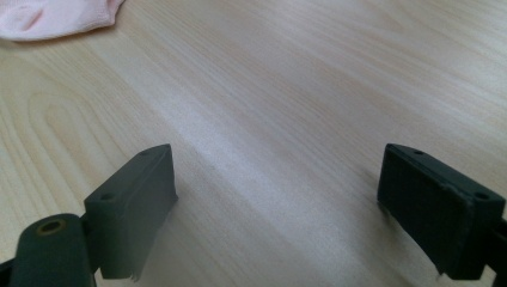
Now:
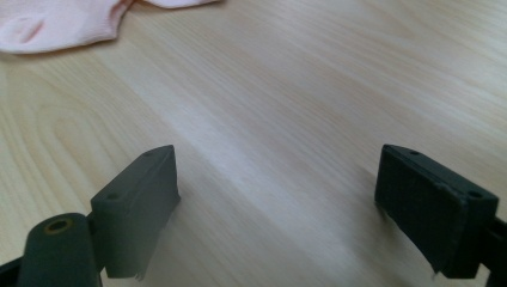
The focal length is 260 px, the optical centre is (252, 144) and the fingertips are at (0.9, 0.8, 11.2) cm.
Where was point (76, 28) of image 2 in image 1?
[75, 16]
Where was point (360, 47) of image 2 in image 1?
[351, 40]
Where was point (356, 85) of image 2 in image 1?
[345, 77]
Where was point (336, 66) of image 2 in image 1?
[325, 58]
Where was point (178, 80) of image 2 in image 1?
[168, 70]
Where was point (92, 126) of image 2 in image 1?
[82, 113]
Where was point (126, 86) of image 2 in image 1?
[117, 74]
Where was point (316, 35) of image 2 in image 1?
[307, 28]
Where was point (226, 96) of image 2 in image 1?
[214, 86]
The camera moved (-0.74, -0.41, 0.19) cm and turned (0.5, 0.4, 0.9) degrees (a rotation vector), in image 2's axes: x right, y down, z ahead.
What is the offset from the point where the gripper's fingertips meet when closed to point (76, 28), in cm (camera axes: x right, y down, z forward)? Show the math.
Match in image 1: (75, 16)
Lens distortion: small
With the camera's turn undone = (75, 16) rotated by (-0.5, -0.4, -0.9) degrees = (71, 21)
Parallax in y = 21 − 28 = -7 px, too small to triangulate
Depth by eye ≈ 15.2 cm
Right of the camera = (x − centre x) × depth ÷ focal length = (76 − 252) × 15.2 ÷ 260 = -10.3 cm
Down from the camera = (y − centre y) × depth ÷ focal length = (28 − 144) × 15.2 ÷ 260 = -6.8 cm
Offset = (right, down, depth) − fingertips = (-10.3, -6.8, 15.2) − (0.9, 0.8, 11.2) = (-11.2, -7.6, 4.0) cm
If I closed now, would that point be between the fingertips? no
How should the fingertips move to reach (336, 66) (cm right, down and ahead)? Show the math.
Match in image 1: (325, 58)
Lens distortion: small
With the camera's turn undone = (325, 58) rotated by (-0.5, -0.4, -0.9) degrees = (322, 60)
Parallax in x = 322 − 336 = -14 px
Pixels from centre = 322 − 252 = 70 px
Depth = (focal length × move right − pixels from centre × move ahead) ÷ parallax = (260 × (-0.74) − 70 × 0.19) ÷ (-14) = (-192.4 − 13.3) ÷ (-14) = -205.7 ÷ (-14) = 14.7 cm
Right of the camera = (x − centre x) × depth ÷ focal length = (336 − 252) × 14.7 ÷ 260 = 4.7 cm
Down from the camera = (y − centre y) × depth ÷ focal length = (66 − 144) × 14.7 ÷ 260 = -4.4 cm
Offset = (right, down, depth) − fingertips = (4.7, -4.4, 14.7) − (0.9, 0.8, 11.2) = (3.8, -5.2, 3.5) cm
If I closed now, would that point be between the fingertips? no
